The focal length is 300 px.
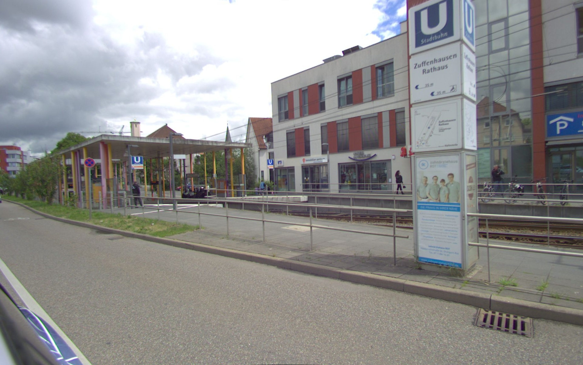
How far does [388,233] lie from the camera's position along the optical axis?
803 centimetres

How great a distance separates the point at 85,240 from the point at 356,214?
42.7 feet

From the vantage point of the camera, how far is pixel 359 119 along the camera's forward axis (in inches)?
1047

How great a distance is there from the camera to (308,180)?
31293 millimetres

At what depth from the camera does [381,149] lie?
2522 cm

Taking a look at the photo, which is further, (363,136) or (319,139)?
(319,139)

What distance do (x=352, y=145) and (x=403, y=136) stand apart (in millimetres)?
4715

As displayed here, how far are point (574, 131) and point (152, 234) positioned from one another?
22271 mm

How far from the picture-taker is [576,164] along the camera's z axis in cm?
1790

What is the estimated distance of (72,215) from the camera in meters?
17.1

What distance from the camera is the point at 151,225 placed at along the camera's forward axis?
11191mm

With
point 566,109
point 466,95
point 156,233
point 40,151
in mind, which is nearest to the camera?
point 466,95

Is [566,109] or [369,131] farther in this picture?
[369,131]

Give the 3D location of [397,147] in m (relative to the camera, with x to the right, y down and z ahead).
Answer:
(8.81, -2.63, 24.23)

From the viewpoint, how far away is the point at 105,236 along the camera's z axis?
1036 cm

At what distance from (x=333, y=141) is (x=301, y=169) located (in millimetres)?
4925

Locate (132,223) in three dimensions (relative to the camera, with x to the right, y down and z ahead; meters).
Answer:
(-6.17, 1.64, 12.09)

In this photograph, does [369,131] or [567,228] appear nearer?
[567,228]

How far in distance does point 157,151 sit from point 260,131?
82.5ft

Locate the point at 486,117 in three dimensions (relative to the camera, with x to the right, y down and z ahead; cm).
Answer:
(1275, -395, 1938)

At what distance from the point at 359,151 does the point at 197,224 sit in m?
18.9

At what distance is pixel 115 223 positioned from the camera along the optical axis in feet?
41.4

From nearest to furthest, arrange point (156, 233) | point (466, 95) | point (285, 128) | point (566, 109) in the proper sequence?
1. point (466, 95)
2. point (156, 233)
3. point (566, 109)
4. point (285, 128)
